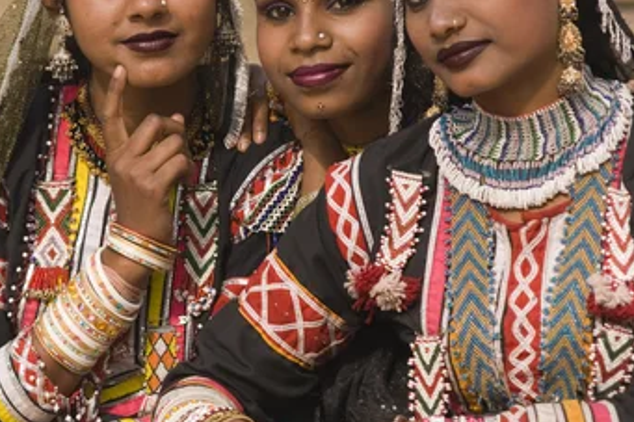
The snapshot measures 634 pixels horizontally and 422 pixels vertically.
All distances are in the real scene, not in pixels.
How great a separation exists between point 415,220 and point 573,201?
0.96 ft

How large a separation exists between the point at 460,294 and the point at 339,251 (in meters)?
0.23

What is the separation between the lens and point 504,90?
9.18ft

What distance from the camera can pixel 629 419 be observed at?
2.58 meters

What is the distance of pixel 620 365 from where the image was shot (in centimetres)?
271

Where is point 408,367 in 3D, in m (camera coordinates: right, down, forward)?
(0.16, 0.28, 3.02)

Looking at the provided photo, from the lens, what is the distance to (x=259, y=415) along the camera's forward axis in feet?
9.77

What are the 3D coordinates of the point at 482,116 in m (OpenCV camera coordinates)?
(0.28, -0.16, 2.85)

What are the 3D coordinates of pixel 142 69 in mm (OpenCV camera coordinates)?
(-343, -278, 3237)

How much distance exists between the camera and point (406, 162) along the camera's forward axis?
9.66 ft

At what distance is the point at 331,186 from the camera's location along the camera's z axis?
2.96 m

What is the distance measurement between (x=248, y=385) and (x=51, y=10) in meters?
0.97

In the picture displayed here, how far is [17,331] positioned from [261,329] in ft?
2.18

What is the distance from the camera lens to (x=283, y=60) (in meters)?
3.22

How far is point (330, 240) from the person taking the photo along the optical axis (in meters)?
2.93

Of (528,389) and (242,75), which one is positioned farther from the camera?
(242,75)

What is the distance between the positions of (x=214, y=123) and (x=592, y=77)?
0.90m

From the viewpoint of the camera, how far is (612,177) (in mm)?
2735

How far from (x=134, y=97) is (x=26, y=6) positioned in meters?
0.29

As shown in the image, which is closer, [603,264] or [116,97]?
[603,264]

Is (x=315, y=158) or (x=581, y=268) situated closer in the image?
(x=581, y=268)
